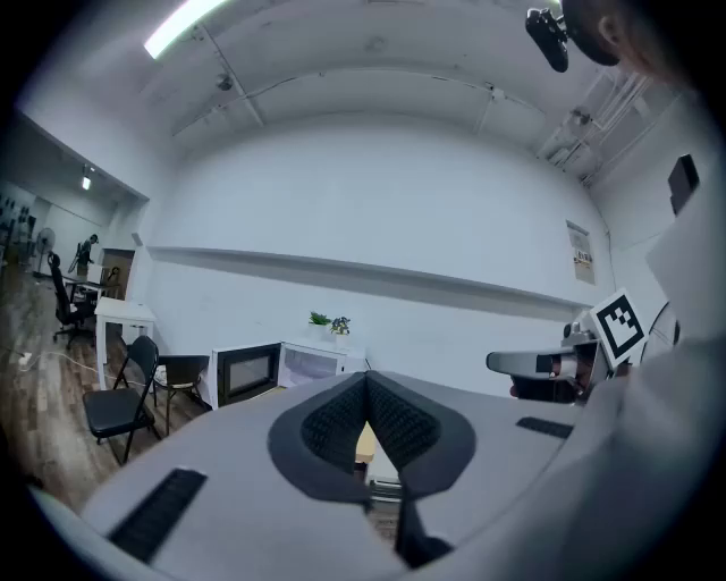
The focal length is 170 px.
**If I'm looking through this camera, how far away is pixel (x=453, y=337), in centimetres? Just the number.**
103.9

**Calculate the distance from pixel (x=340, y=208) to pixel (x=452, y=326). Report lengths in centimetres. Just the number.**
107.7

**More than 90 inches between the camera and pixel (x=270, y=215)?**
no

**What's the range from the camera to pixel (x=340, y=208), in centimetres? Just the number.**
106.8

